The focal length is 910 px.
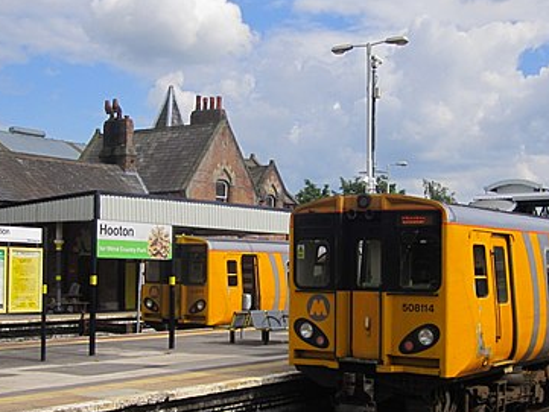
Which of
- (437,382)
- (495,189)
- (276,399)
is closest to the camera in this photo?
(437,382)

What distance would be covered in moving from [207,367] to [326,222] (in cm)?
353

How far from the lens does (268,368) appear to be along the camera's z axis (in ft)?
44.4

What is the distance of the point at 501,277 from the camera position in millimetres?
11481

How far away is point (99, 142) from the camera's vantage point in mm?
53951

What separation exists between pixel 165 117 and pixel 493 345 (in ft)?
214

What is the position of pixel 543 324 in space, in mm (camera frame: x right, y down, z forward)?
(3668, 1618, 12356)

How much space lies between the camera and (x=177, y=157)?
4903cm

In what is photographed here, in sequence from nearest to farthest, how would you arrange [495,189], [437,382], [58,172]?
[437,382] < [58,172] < [495,189]

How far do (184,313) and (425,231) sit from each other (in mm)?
13786

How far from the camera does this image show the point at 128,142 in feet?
152

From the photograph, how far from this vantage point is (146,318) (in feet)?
78.7

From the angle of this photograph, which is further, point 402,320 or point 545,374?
point 545,374

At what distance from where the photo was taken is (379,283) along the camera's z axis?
11.0 m

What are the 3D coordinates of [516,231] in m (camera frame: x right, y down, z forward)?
(3.16, 0.34, 11.89)

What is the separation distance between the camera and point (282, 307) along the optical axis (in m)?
25.2

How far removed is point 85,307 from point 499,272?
2284cm

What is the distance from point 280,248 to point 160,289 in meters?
3.86

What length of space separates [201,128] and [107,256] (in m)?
34.8

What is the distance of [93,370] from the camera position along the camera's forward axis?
13.5 meters

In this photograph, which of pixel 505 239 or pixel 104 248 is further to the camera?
pixel 104 248

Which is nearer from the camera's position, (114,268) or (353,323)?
(353,323)

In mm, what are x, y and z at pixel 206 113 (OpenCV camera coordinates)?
(-3971, -5369, 52745)
